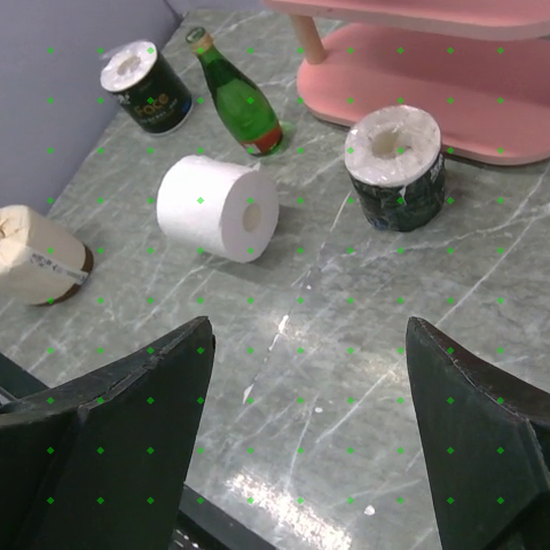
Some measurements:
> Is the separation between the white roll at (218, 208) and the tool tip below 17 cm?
no
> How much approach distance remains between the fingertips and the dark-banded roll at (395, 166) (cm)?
28.3
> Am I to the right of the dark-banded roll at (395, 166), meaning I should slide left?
no
